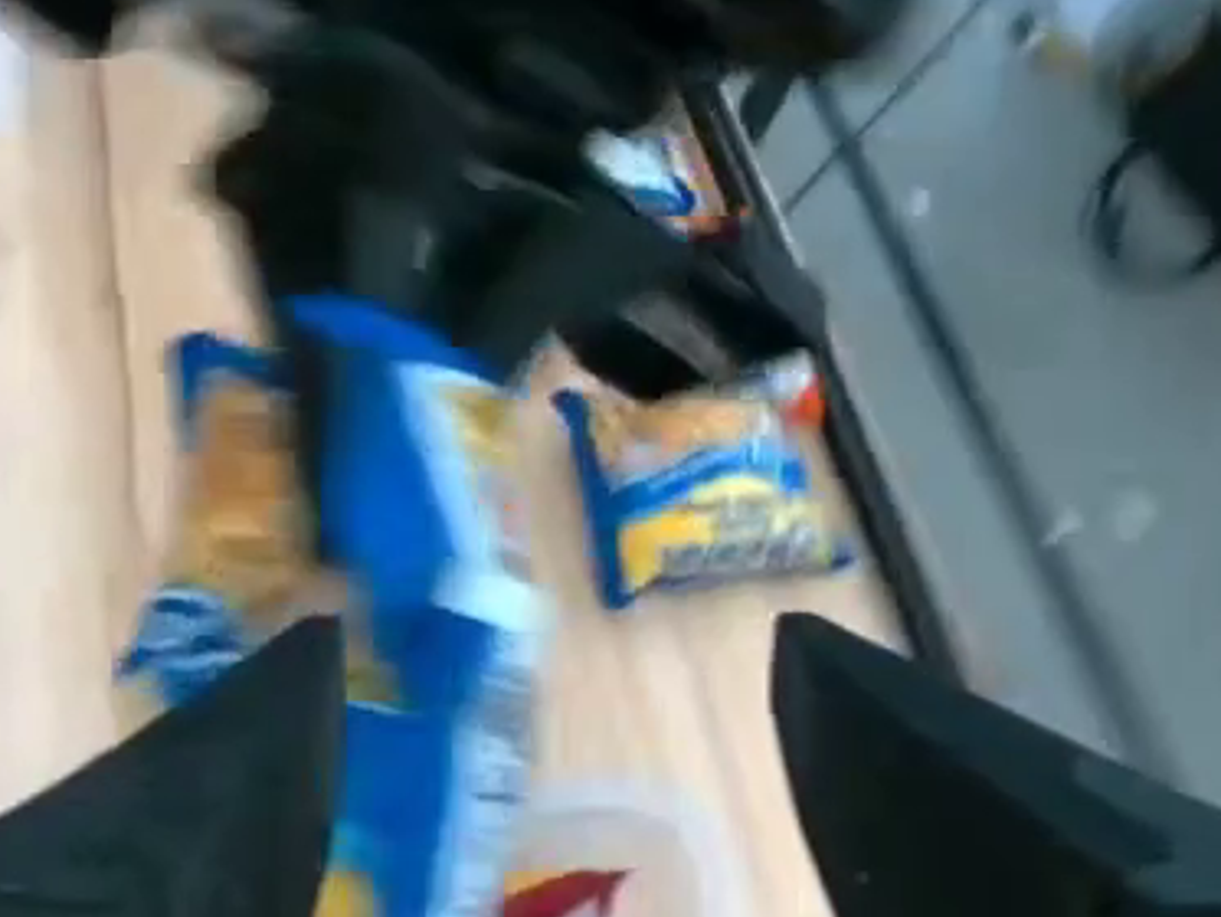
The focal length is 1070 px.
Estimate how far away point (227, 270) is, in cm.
57.8
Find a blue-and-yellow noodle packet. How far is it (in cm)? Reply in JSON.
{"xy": [698, 499], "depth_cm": 53.2}
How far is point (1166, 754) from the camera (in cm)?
166.3
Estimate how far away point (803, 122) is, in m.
2.185
